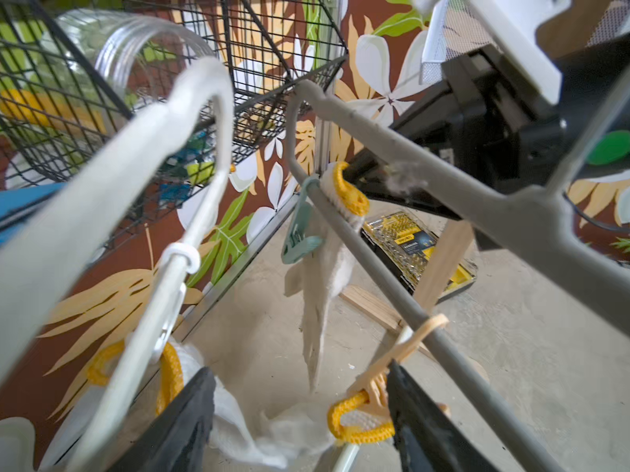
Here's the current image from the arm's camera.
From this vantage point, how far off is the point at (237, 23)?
13.0 in.
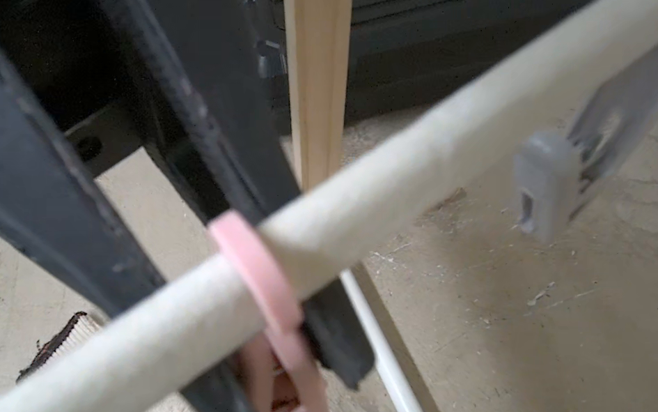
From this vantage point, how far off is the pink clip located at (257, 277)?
2.0 in.
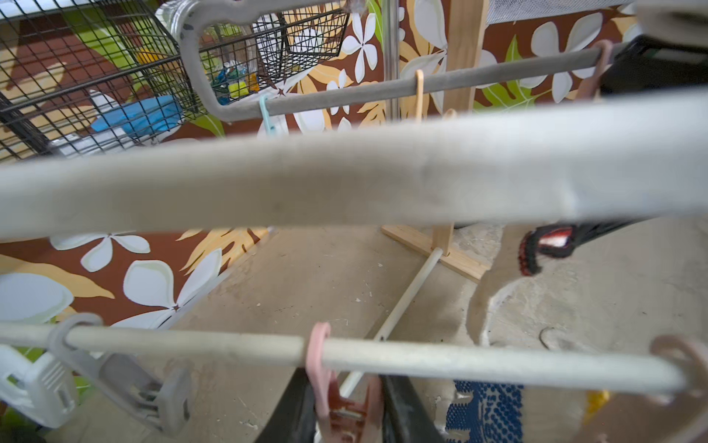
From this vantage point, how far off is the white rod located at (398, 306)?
14.3 in.
